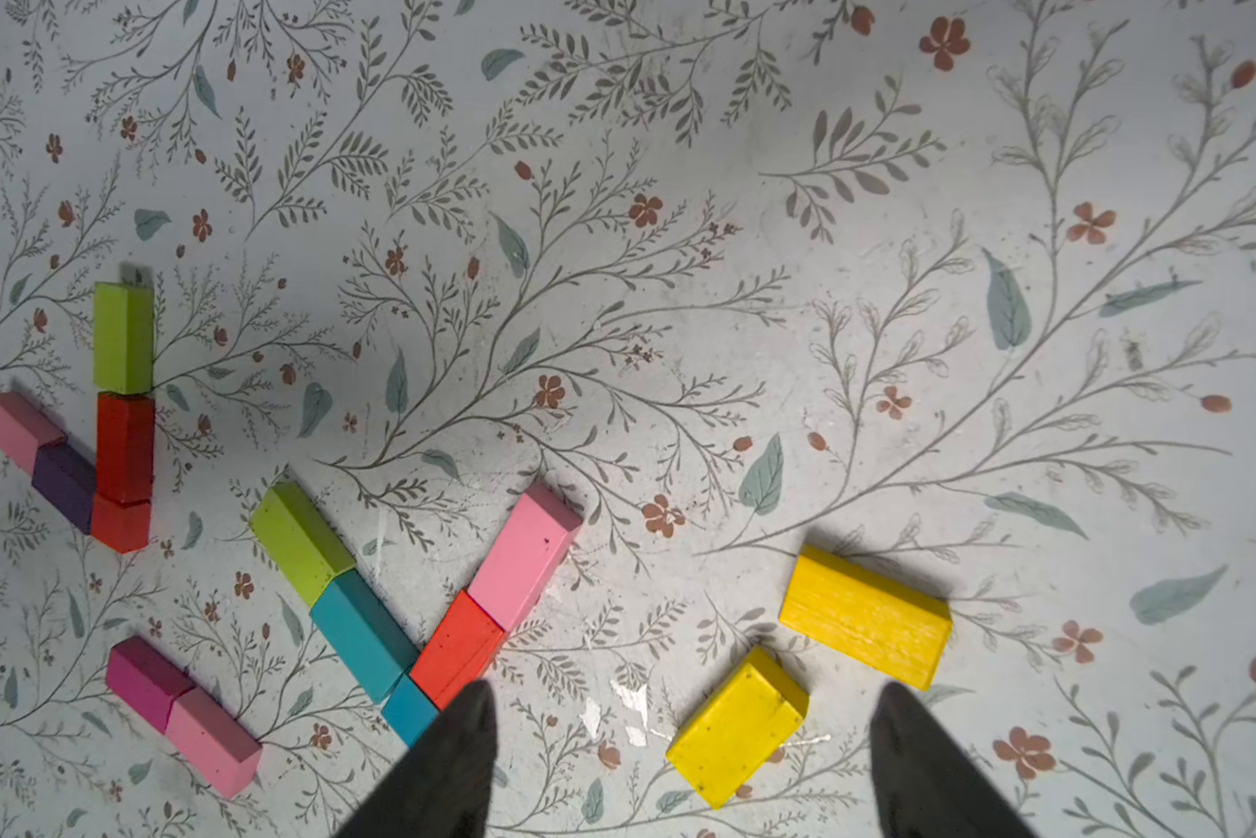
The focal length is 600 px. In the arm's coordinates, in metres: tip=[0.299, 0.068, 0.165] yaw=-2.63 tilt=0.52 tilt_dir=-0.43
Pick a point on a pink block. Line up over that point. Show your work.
Pink block: pixel (541, 527)
Spot straight below the gripper: (816, 488)
Gap right in the picture ≈ -0.121 m
Gap up in the picture ≈ -0.024 m
Picture right, in the arm's axes = (cos(yaw), sin(yaw)) = (cos(-2.63), sin(-2.63)) = (-0.872, -0.490)
Picture up, in the arm's axes = (-sin(yaw), cos(yaw)) = (0.490, -0.872)
Move = gap right · picture right + gap up · picture up = -0.121 · (-0.872, -0.490) + (-0.024) · (0.490, -0.872) = (0.094, 0.080) m
Goal = tip + move = (0.299, 0.068) + (0.094, 0.080) = (0.393, 0.148) m
Length of the move = √(0.094² + 0.080²) = 0.123 m
Lined up before the move (within 0.02 m)? 0.123 ≥ 0.02, so no
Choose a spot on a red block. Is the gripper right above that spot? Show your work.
Red block: pixel (123, 413)
Spot straight below the gripper: (816, 488)
Gap right in the picture ≈ -0.412 m
Gap up in the picture ≈ 0.014 m
Picture right, in the arm's axes = (cos(yaw), sin(yaw)) = (cos(-2.63), sin(-2.63)) = (-0.872, -0.490)
Picture up, in the arm's axes = (-sin(yaw), cos(yaw)) = (0.490, -0.872)
Move = gap right · picture right + gap up · picture up = -0.412 · (-0.872, -0.490) + 0.014 · (0.490, -0.872) = (0.366, 0.190) m
Goal = tip + move = (0.299, 0.068) + (0.366, 0.190) = (0.665, 0.258) m
Length of the move = √(0.366² + 0.190²) = 0.412 m
Lined up (within 0.02 m)? 0.412 ≥ 0.02, so no
